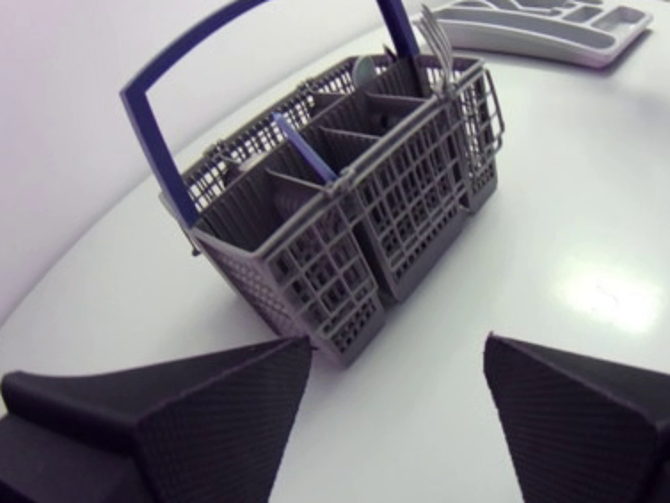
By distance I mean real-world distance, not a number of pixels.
Straight-line distance, pixel column 59, row 171 to pixel column 555, row 370: 0.748 metres.
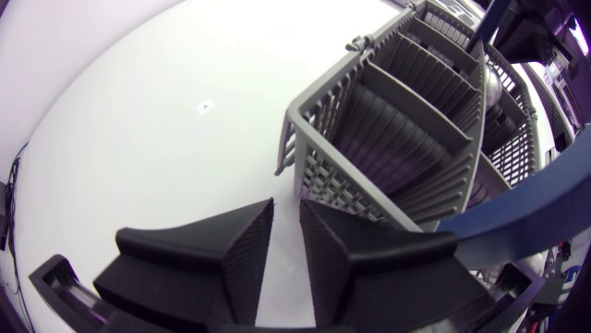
Straight-line distance, pixel column 185, row 180 to pixel column 229, row 80: 0.128 metres.
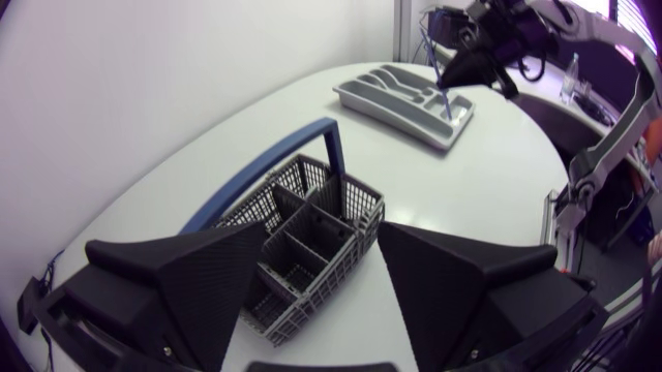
Straight-line distance, pixel column 393, row 209 to pixel column 272, row 125: 0.400 metres.
